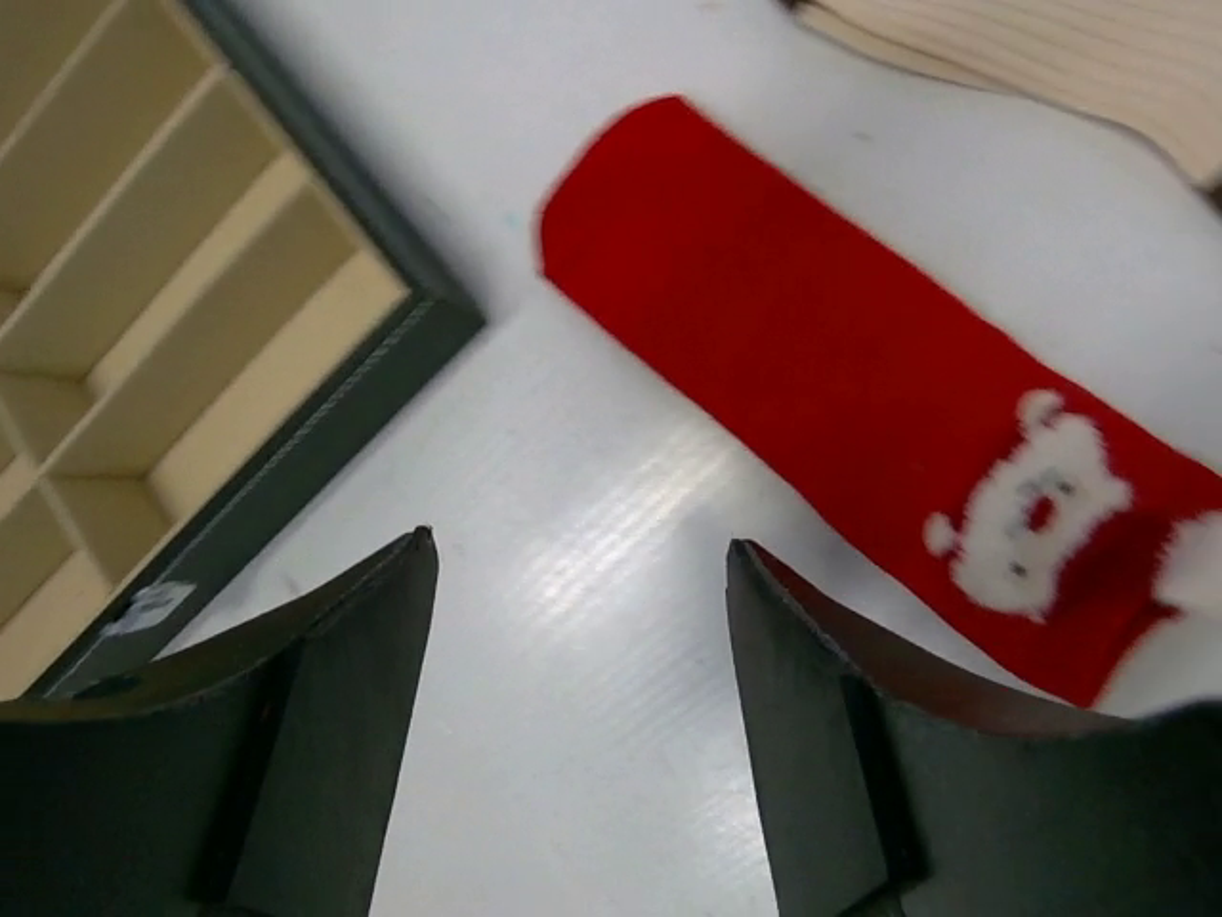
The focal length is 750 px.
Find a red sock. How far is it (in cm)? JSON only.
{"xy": [1054, 530], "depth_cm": 22.1}
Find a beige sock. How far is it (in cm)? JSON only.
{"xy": [1135, 65], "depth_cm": 22.6}
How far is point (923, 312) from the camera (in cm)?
23.7
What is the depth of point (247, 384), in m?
0.313
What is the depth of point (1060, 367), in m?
0.231
